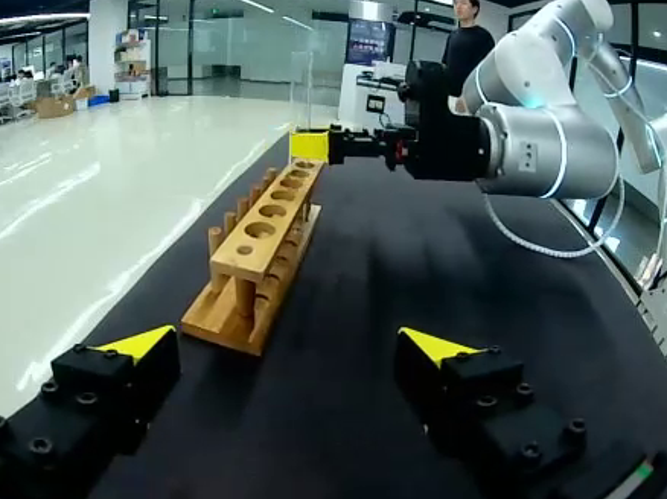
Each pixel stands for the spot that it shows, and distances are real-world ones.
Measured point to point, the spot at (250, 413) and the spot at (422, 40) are 242.7 in apart.
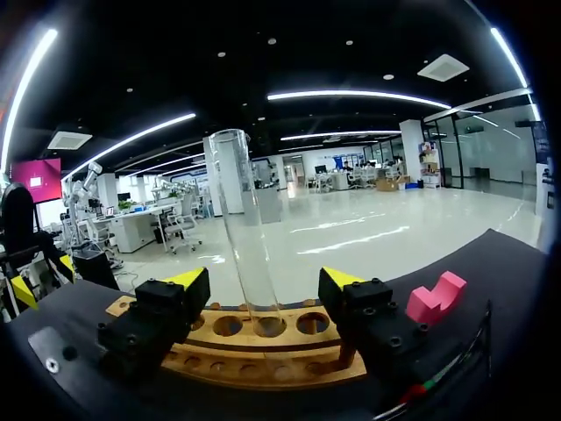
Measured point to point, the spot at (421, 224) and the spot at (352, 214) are 56.7 in apart.
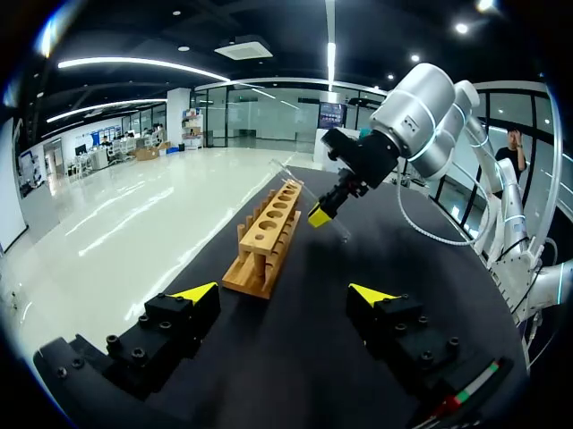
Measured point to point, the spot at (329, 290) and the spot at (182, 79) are 262.7 in apart.
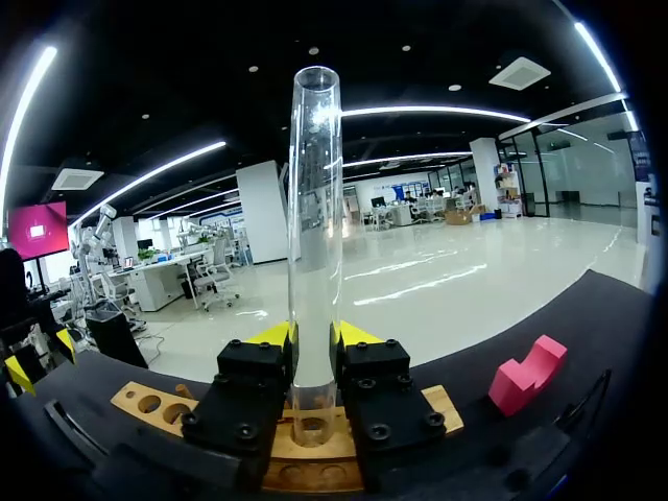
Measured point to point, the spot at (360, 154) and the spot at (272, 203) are 92.4 in apart.
